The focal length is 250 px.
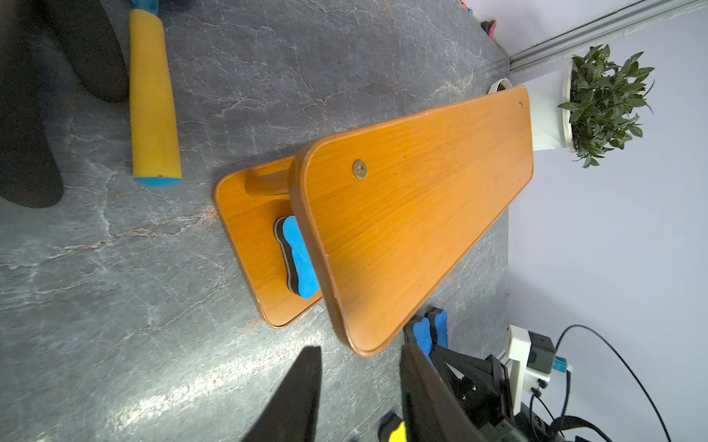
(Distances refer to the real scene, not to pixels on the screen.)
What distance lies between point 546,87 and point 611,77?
0.088m

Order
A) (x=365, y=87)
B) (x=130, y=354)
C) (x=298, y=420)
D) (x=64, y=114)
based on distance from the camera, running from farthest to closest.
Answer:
(x=365, y=87) → (x=130, y=354) → (x=64, y=114) → (x=298, y=420)

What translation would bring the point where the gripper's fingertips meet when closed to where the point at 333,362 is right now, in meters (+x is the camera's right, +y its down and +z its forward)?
(-0.026, 0.101, 0.183)

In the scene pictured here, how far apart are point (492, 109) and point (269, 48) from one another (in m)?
0.201

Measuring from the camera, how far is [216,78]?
0.645ft

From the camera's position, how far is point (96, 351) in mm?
156

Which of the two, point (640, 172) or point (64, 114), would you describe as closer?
point (64, 114)

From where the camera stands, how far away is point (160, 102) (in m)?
0.158

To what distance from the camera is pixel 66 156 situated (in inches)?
5.75

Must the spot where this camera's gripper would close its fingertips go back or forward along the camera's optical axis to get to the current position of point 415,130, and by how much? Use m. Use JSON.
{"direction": "forward", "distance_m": 0.041}

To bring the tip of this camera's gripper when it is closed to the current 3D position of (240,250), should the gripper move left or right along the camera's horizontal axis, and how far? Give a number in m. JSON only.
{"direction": "left", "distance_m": 0.096}

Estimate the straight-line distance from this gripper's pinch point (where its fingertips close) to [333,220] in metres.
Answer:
0.051

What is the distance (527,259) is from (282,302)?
708 mm

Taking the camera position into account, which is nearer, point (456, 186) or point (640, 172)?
point (456, 186)

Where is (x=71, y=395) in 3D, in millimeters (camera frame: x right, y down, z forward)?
(-172, 100, 149)

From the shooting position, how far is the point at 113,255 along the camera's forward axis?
6.28 inches

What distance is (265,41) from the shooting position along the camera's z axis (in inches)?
8.75

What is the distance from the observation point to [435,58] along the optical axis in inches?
15.96

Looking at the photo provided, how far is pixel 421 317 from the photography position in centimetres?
36.3

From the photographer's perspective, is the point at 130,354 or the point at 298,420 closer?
the point at 298,420

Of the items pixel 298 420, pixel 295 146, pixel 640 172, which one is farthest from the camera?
pixel 640 172

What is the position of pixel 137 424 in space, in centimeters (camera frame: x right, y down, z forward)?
(-15.0, 13.2, 16.9)

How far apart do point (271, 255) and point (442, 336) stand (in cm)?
29.2

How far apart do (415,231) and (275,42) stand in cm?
21.1

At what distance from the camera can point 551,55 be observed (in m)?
0.625

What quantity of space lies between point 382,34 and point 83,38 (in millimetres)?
293

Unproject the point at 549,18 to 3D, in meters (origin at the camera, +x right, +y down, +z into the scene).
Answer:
(0.429, -0.417, 0.552)
